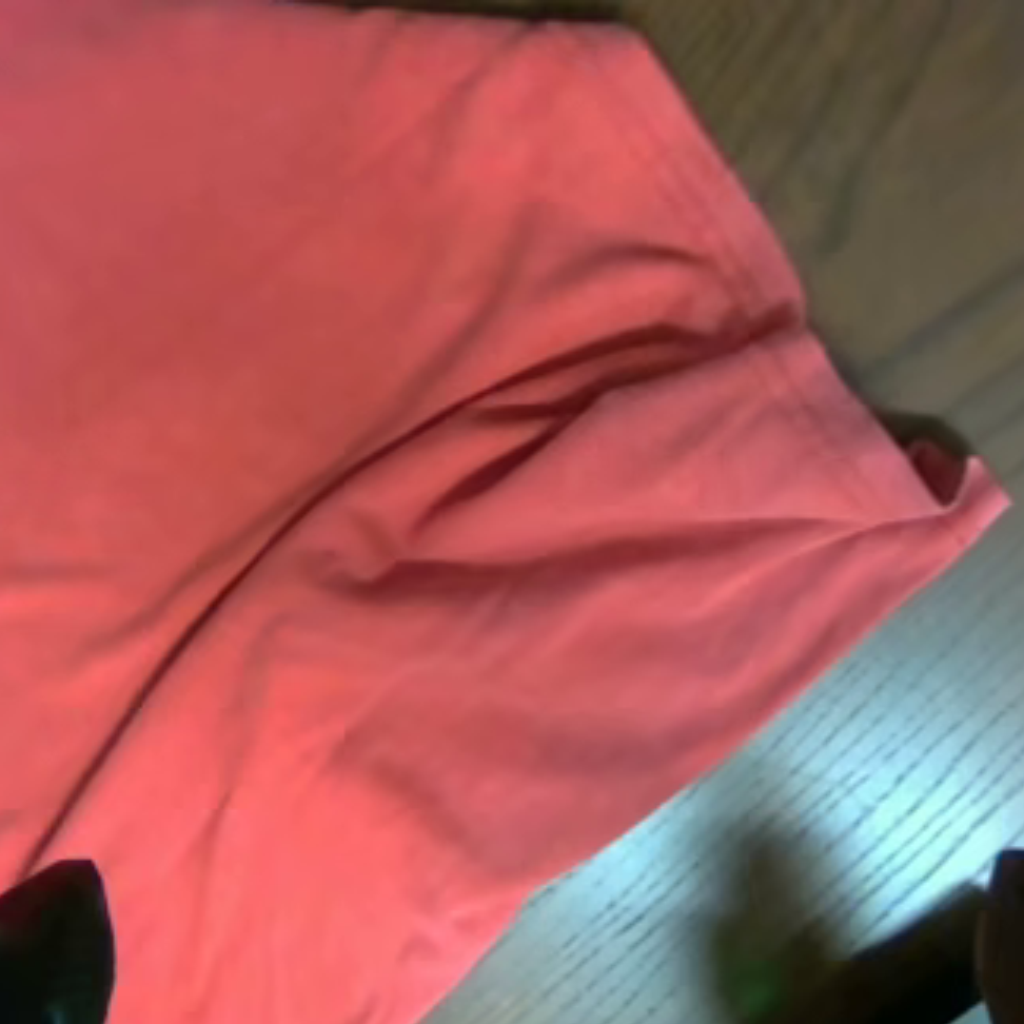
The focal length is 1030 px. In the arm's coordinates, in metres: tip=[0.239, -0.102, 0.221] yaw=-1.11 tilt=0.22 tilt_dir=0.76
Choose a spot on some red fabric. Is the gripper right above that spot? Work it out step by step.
Red fabric: at (225, 491)
Going straight down, the gripper lands at: (591, 519)
Offset right in the image ≈ -0.118 m
Offset up in the image ≈ 0.006 m
Image right, in the arm's axes = (cos(yaw), sin(yaw)) = (cos(-1.11), sin(-1.11)) = (0.445, -0.896)
Image up, in the arm's axes = (-sin(yaw), cos(yaw)) = (0.896, 0.445)
Move = offset right × image right + offset up × image up = -0.118 × (0.445, -0.896) + 0.006 × (0.896, 0.445) = (-0.047, 0.108) m
Goal = tip + move = (0.239, -0.102) + (-0.047, 0.108) = (0.192, 0.006) m
Length of the move = √((-0.047)² + 0.108²) = 0.118 m
Lined up (within 0.02 m)? 0.118 ≥ 0.02, so no
